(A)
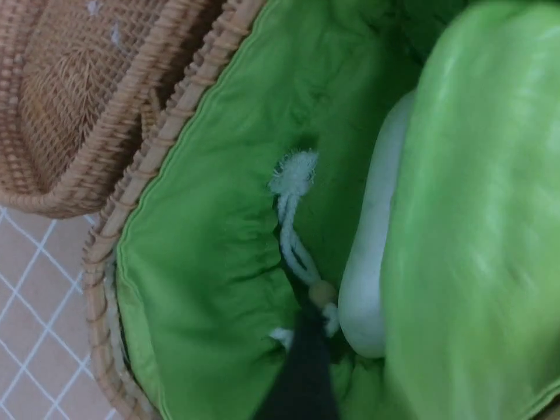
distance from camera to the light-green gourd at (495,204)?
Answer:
Approximately 121 mm.
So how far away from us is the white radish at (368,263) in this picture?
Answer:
That's 206 mm.
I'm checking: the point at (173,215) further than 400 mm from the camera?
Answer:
no
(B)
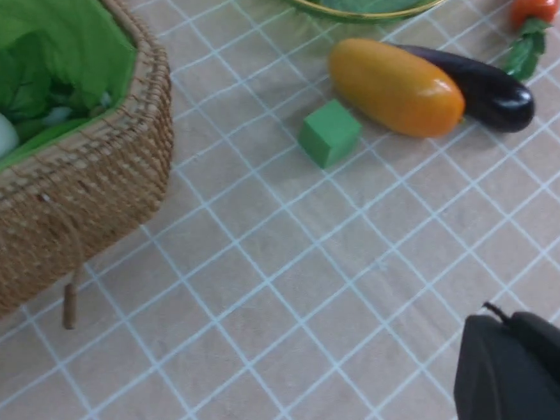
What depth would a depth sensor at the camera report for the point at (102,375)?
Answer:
It's roughly 378 mm from the lens.
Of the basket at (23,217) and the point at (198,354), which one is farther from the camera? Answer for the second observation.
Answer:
The point at (198,354) is the more distant one.
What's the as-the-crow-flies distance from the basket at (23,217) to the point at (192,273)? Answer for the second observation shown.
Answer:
I'd say 135 mm.
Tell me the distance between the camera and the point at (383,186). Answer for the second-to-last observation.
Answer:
201 mm, roughly.
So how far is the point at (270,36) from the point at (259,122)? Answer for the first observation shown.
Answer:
Around 51 mm.
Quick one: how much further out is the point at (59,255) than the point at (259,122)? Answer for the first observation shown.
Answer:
Looks like 151 mm.
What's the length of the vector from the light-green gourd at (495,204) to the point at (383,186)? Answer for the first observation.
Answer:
Somewhere around 81 mm.
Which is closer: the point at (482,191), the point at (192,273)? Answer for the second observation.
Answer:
The point at (192,273), it seems.
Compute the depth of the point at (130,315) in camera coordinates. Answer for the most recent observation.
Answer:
Maybe 399 mm.
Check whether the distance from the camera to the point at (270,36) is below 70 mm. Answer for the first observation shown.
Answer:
no
